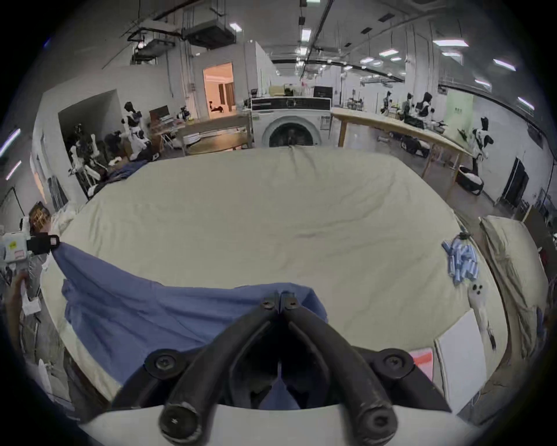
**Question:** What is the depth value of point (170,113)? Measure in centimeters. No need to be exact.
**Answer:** 409 cm

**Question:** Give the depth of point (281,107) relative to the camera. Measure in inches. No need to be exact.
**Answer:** 39 in

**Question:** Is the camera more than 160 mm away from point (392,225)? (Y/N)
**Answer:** Y

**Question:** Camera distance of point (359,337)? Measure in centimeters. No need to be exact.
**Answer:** 20 cm

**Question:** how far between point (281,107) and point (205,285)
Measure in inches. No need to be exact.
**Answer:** 47 in

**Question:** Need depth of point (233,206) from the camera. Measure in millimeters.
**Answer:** 447 mm

